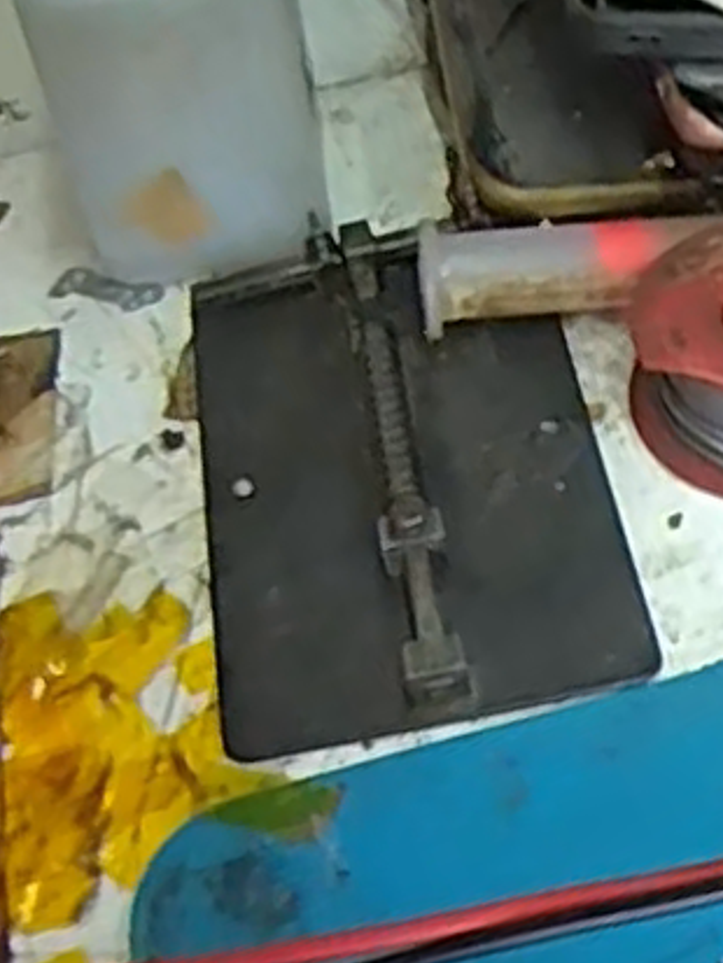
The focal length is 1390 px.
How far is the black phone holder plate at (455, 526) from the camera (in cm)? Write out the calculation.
Endpoints: (344, 230), (452, 725)
True size ≈ 10.1 cm
Size in pixels = √((452 - 344)² + (725 - 230)²) = 507 px
Distance = focal length × true size / size in pixels = 1390 × 10.1 / 507 = 27.7 cm
